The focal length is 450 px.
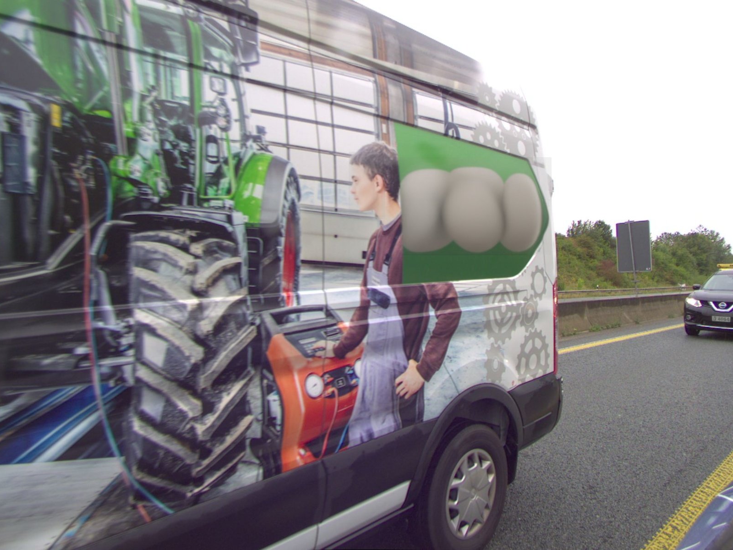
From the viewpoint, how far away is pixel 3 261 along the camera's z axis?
3.41ft

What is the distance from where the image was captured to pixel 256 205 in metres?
1.39

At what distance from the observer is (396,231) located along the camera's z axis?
70.2 inches

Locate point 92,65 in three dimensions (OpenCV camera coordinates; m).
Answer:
(-0.75, -0.55, 1.23)

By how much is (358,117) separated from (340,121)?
0.09m

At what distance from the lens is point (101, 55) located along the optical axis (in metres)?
1.31

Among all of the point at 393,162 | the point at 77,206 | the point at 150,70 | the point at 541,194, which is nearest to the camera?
the point at 77,206

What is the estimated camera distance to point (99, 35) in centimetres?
118

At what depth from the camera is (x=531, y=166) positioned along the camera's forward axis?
286cm

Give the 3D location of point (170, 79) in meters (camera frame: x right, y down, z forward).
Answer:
(-0.58, -0.55, 1.34)

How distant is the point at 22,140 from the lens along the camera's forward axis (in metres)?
1.10

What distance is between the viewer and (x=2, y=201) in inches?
42.4

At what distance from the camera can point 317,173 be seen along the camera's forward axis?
1.81 m

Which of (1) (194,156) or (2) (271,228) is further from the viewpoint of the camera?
(2) (271,228)

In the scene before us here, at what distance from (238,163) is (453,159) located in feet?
4.17

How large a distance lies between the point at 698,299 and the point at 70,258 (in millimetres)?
13523

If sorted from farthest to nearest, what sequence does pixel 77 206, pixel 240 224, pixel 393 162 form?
pixel 393 162 > pixel 240 224 > pixel 77 206

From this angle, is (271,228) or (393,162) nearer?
(271,228)

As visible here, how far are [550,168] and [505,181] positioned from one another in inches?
22.3

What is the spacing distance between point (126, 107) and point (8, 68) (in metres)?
0.28

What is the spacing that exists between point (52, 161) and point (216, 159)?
0.40 metres

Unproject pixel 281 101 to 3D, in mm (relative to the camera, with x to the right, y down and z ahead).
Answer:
(-279, -554, 1497)

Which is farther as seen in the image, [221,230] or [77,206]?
[221,230]
